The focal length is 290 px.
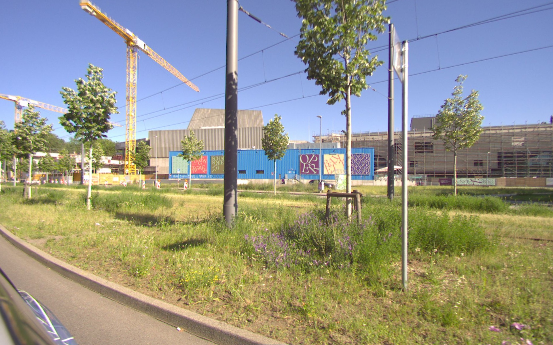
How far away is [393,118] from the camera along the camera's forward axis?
52.6ft

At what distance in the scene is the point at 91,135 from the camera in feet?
39.7

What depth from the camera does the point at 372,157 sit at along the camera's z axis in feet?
198

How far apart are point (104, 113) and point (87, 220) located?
5.16 metres

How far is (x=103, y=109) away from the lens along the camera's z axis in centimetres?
1233

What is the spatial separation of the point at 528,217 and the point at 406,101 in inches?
368

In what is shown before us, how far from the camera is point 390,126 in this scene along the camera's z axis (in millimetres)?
15977

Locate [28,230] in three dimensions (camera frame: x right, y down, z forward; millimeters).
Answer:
(-6573, 1540, 7762)

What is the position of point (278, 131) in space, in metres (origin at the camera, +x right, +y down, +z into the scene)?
(0.47, -2.85, 21.03)

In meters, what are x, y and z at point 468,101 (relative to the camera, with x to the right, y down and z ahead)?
(9.40, -3.27, 13.78)

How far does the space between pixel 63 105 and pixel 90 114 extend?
108 centimetres

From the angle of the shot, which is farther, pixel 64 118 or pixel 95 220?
pixel 64 118

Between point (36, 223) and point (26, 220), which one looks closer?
point (36, 223)

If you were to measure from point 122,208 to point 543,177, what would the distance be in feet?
320

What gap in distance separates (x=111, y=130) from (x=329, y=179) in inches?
2133

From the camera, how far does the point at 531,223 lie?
768 cm

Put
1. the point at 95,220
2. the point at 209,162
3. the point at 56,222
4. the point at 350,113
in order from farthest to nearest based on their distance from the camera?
the point at 209,162
the point at 95,220
the point at 56,222
the point at 350,113

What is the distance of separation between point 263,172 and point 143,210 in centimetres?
5412

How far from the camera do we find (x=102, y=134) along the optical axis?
473 inches

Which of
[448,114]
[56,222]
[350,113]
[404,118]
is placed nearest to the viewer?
[404,118]

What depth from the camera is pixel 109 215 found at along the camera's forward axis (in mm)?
10789

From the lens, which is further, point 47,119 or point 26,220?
point 47,119

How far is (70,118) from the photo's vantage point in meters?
11.9
